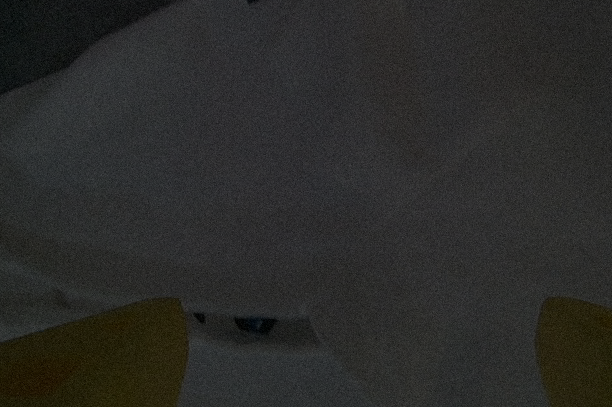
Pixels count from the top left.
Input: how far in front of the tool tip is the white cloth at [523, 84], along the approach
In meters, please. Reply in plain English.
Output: Depth-wise, along the approach, the white cloth at [523, 84] lies in front of the fingers by 0.075m.
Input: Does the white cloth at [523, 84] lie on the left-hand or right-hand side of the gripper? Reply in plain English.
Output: The white cloth at [523, 84] lies to the gripper's right.
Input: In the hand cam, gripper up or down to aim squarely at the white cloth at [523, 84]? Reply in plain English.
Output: Aiming the end effector at the white cloth at [523, 84] requires, in the camera image, a move up.
